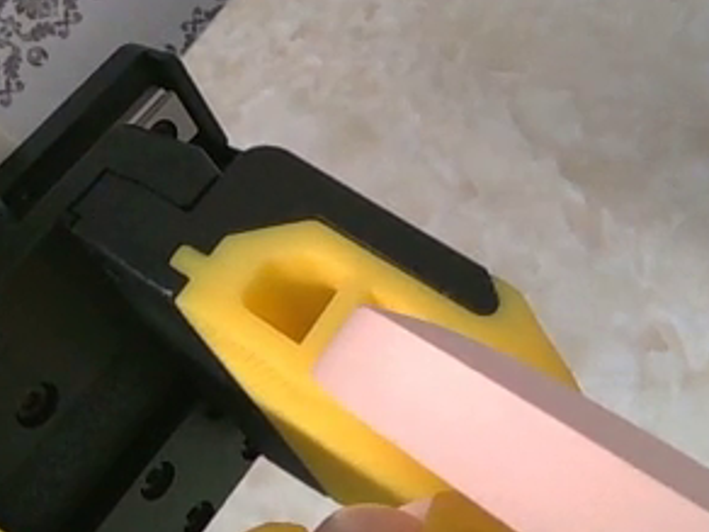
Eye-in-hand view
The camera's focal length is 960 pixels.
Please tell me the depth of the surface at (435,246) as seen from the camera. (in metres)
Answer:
Approx. 0.118 m.
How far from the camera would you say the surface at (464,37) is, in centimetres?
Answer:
Approx. 51.1 cm.
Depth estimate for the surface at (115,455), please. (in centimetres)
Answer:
Approx. 14.8 cm.
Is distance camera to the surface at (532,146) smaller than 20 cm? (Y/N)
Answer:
N.
